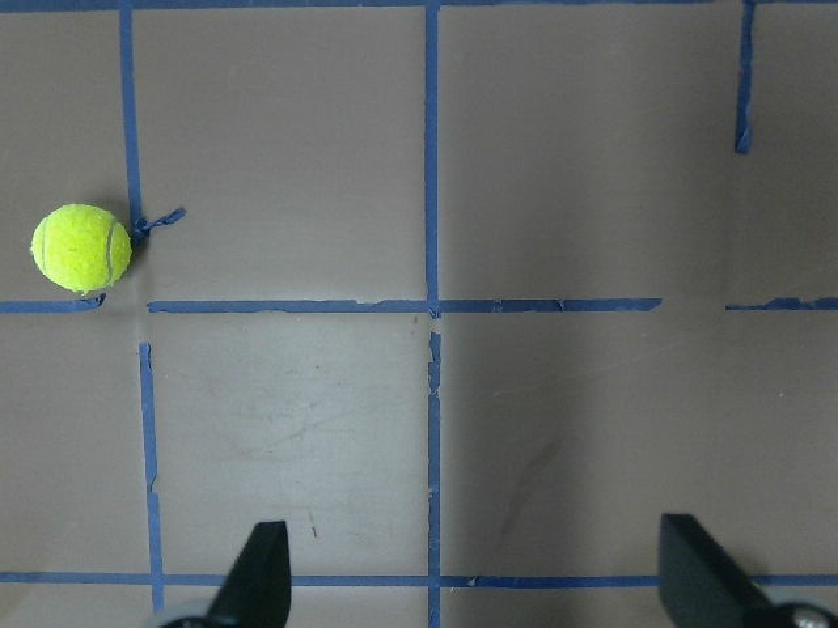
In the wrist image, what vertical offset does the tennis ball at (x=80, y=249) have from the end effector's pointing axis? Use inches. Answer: up 2.9
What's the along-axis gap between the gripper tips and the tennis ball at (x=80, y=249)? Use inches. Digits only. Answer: 11.4
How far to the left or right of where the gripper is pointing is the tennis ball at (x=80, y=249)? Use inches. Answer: left 10.4
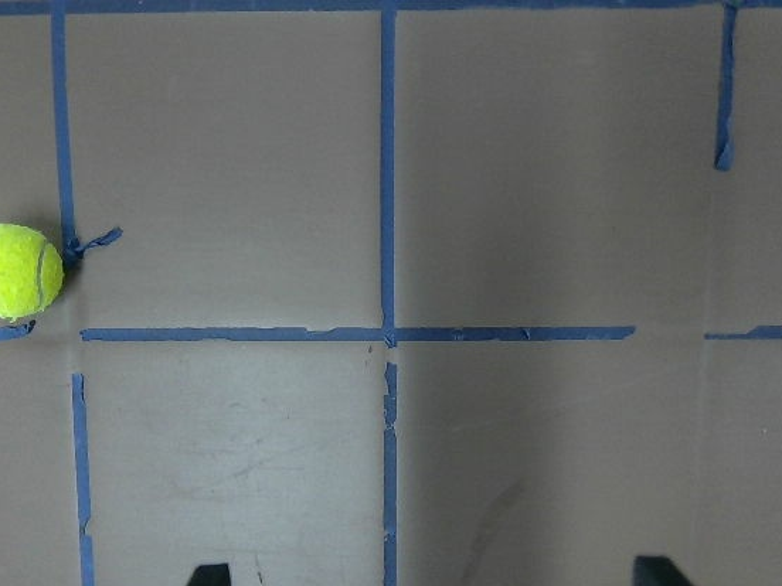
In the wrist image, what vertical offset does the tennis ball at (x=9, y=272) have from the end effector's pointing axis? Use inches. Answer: up 2.8
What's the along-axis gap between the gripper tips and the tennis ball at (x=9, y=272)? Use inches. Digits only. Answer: 11.4
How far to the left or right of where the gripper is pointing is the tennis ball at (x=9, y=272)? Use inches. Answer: left 10.3
